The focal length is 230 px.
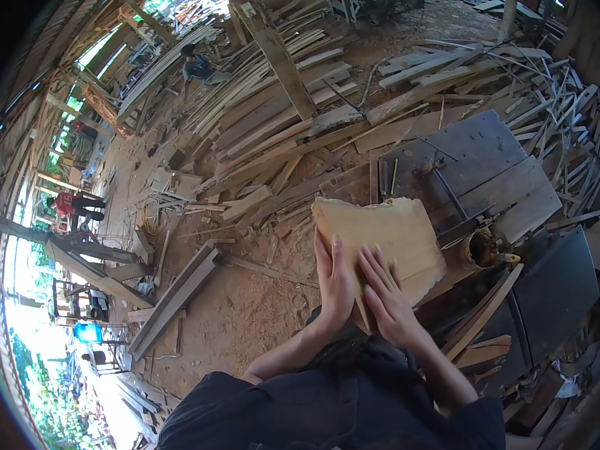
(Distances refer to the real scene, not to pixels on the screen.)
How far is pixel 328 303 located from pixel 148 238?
9.121 feet

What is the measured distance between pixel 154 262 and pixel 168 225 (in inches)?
17.62

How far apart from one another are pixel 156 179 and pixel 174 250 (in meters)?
1.028

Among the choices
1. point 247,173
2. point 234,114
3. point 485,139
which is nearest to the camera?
point 485,139

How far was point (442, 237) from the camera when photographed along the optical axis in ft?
2.103

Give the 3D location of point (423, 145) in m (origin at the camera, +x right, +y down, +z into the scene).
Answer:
(0.468, -0.315, 0.758)

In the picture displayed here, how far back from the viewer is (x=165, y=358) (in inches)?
73.53

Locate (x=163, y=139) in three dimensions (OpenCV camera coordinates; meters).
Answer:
(-2.191, -1.343, 3.003)

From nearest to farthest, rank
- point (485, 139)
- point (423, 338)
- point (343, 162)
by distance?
point (423, 338) < point (485, 139) < point (343, 162)

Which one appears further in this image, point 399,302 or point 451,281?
point 451,281

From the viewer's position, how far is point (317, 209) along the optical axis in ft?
1.301

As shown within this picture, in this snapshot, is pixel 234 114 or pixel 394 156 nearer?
pixel 394 156

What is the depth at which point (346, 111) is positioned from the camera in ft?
5.646

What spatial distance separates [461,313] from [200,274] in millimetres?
1888

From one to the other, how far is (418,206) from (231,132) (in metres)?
2.008

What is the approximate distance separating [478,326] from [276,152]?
177.4 cm

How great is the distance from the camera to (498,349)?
1.593 ft

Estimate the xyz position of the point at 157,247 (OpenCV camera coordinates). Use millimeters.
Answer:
(-1632, 233, 2267)

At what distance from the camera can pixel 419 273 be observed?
0.490m

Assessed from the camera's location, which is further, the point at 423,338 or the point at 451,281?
the point at 451,281

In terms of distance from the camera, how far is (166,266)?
219.5 cm

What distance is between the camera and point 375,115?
5.436 feet

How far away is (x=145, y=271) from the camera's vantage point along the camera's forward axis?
2.220 m
